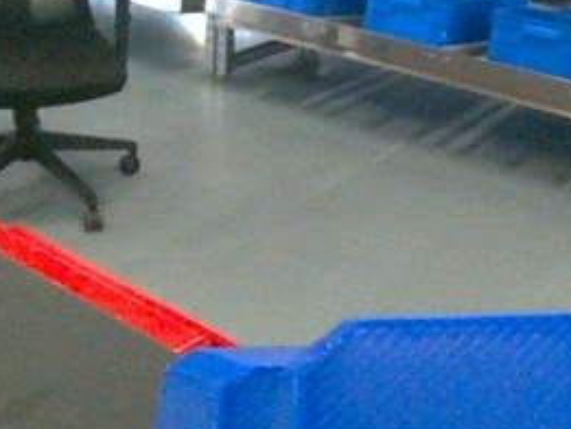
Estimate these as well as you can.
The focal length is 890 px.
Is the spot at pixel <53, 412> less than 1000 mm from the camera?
yep
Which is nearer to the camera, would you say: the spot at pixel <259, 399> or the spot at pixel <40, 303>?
the spot at pixel <259, 399>
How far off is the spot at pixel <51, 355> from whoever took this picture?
582 mm
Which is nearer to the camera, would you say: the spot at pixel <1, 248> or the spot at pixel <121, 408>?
the spot at pixel <121, 408>
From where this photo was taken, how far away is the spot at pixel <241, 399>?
73 mm
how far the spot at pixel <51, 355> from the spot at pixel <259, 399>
536 mm
